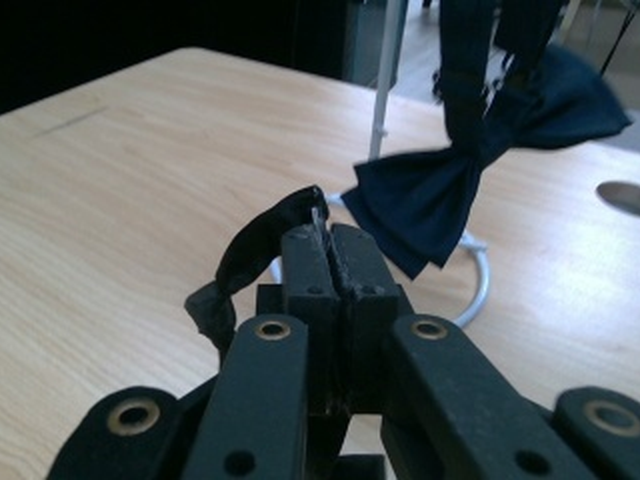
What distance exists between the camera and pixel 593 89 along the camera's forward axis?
0.594 ft

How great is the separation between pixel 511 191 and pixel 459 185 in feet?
0.624

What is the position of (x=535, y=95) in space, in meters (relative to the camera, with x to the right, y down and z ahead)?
(0.083, -0.057, 0.175)

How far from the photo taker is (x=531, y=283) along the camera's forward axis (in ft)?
0.897

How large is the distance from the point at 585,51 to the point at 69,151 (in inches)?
53.41

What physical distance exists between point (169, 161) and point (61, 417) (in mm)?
230

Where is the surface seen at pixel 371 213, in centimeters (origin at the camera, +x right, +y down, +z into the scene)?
(2.3, -1.2, 19.9)

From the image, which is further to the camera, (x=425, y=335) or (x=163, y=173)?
(x=163, y=173)

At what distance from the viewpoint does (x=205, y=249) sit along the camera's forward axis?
283 millimetres

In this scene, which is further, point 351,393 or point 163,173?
point 163,173

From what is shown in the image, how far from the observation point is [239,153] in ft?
1.244

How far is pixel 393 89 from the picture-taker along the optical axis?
2204 millimetres

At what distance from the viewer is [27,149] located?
37.3 centimetres

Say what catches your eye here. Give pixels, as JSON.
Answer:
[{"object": "white base ring", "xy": [477, 279]}, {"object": "thin black strap", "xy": [259, 249]}, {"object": "dark bow tie", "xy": [427, 205]}]

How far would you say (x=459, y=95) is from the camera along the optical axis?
165 millimetres

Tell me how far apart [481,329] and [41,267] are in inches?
10.52

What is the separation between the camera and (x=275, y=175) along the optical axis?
1.163 feet

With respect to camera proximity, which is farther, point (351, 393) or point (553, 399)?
point (553, 399)
